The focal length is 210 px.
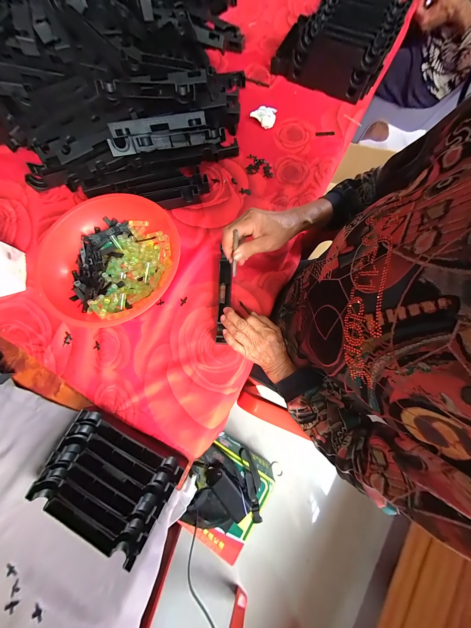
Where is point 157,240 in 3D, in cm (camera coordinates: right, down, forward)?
(-15.6, -14.9, 41.4)

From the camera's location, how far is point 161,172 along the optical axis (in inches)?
18.24

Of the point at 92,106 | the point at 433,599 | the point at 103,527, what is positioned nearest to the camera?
the point at 103,527

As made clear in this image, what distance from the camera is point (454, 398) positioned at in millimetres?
139

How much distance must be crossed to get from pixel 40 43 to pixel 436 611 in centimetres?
168.6

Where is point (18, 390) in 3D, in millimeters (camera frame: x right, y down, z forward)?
(-399, 140, 378)

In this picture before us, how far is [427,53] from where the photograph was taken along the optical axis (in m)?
0.673

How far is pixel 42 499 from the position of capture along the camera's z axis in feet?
1.063

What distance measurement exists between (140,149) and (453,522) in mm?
689

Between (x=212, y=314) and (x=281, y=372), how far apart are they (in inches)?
6.55

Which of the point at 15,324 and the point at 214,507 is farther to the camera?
the point at 214,507

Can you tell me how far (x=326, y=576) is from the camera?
2.756 feet

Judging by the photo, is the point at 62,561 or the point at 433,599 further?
the point at 433,599

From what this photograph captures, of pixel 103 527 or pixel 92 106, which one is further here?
pixel 92 106

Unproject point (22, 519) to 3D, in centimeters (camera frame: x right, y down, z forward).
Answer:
(-33.6, 32.4, 32.4)

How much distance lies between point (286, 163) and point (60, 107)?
1.716 feet

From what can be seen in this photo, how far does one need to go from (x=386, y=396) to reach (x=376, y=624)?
1.055m

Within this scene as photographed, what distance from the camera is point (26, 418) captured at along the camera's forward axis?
36.7 centimetres

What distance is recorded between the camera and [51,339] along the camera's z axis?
0.407 metres

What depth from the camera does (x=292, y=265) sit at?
1.530ft

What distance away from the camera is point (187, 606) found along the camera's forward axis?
2.391 ft

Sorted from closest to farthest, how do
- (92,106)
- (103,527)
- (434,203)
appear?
1. (434,203)
2. (103,527)
3. (92,106)

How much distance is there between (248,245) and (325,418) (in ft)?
0.927
